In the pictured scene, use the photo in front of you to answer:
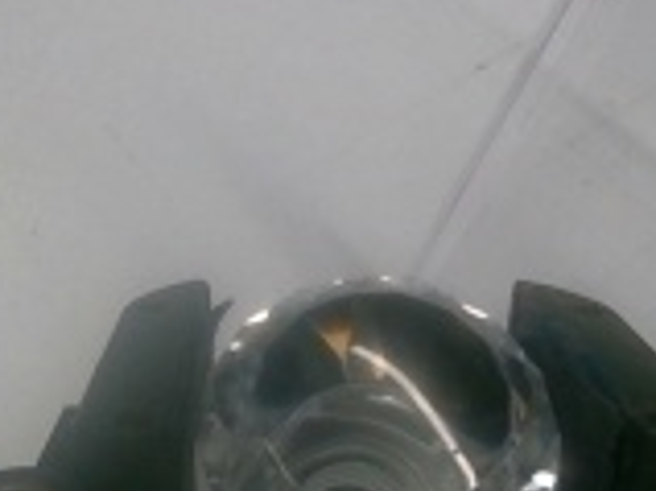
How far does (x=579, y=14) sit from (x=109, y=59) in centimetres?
11.8

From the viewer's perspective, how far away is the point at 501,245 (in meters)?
0.19

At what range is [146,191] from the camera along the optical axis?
195mm

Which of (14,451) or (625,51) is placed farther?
(625,51)

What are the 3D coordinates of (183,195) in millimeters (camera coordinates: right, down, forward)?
(-31, -10, 195)

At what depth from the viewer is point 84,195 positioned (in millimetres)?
193

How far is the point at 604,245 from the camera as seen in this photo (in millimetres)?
193

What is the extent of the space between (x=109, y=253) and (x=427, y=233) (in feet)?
0.22

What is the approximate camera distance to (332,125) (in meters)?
0.21

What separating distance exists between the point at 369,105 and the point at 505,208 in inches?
1.61

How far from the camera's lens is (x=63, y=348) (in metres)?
0.17

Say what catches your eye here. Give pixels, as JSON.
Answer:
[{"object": "clear faceted knob", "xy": [373, 460]}]

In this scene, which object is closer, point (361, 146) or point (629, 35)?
point (361, 146)

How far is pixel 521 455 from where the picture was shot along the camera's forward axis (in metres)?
0.08

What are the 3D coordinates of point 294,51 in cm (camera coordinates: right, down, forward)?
(-0.8, -4.6, 22.2)

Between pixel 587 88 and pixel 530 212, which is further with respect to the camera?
pixel 587 88

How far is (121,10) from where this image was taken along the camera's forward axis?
228mm
